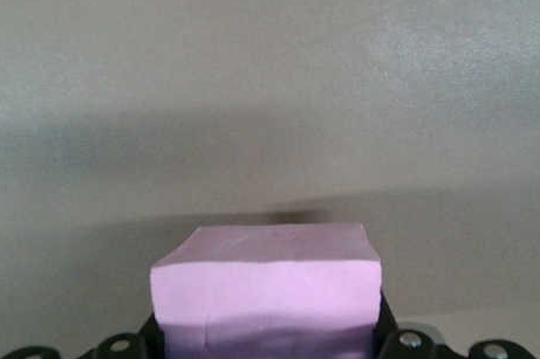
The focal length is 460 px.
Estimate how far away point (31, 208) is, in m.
0.213
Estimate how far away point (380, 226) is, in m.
0.219
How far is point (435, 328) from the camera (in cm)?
22.3
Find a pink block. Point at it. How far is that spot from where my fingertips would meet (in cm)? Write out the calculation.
Where the fingertips would meet: pixel (277, 294), depth ≈ 16.4 cm
Pink block: pixel (266, 309), depth ≈ 11.8 cm
Forward = object depth - fingertip depth = 11.8 - 16.4 = -4.6 cm
Right of the fingertips ≈ 0.0 cm
Down from the fingertips ≈ -1.3 cm
Straight-line distance = √(forward² + right² + down²) = √((-4.6)² + 0.0² + (-1.3)²) = 4.8 cm
